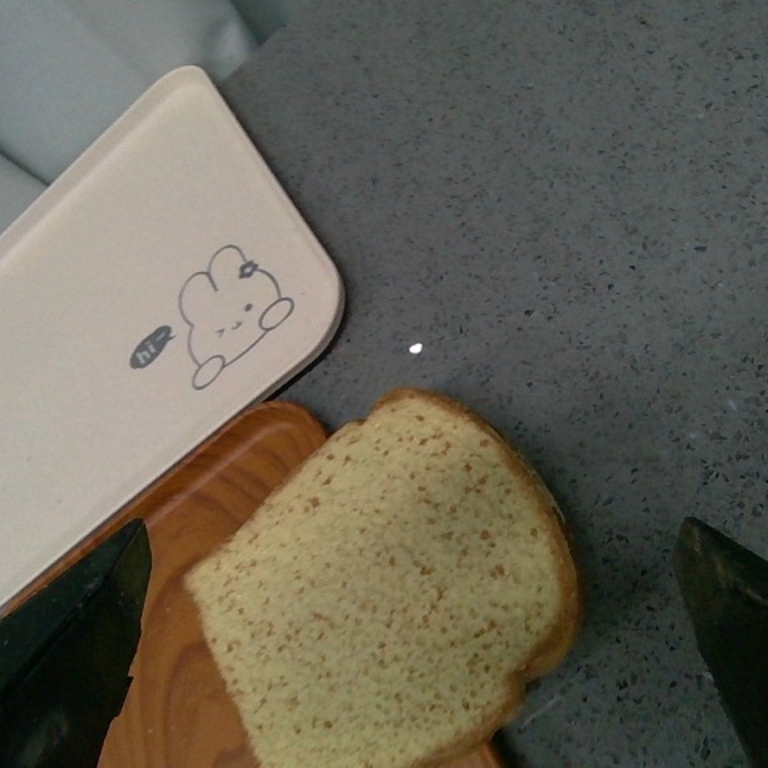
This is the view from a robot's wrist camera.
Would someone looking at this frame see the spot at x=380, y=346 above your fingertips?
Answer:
yes
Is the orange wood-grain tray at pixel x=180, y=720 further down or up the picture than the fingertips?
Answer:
down
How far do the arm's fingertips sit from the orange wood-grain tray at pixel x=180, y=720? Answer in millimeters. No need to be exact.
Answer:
216 millimeters
